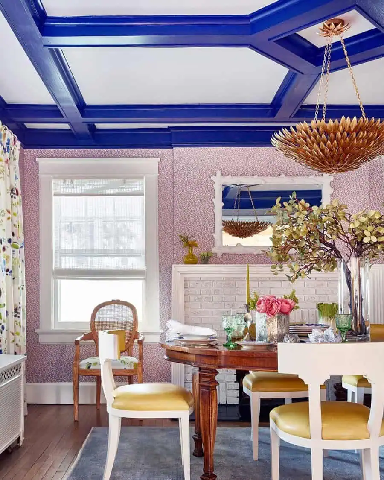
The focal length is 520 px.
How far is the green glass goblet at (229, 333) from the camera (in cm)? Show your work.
Edge pixels: (228, 315), (228, 347)
Actual size ≈ 17.8 cm
Size in the image = 347 − 315 = 32 px
Depth = focal length × actual size / size in the image = 520 × 17.8 / 32 = 289.2 cm
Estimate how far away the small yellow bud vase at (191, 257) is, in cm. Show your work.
Edge pixels: (190, 247), (190, 264)
Actual size ≈ 16.6 cm
Size in the image = 264 − 247 = 17 px
Depth = focal length × actual size / size in the image = 520 × 16.6 / 17 = 507.8 cm
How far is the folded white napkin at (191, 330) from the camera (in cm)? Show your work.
Edge pixels: (166, 332), (216, 332)
Actual size ≈ 28.2 cm
Size in the image = 216 − 166 = 50 px
Depth = focal length × actual size / size in the image = 520 × 28.2 / 50 = 293.3 cm
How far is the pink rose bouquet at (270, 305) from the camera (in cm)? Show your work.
Edge pixels: (248, 305), (298, 302)
Actual size ≈ 25.6 cm
Size in the image = √((298 − 248)² + (305 − 302)²) = 50 px
Depth = focal length × actual size / size in the image = 520 × 25.6 / 50 = 266.2 cm
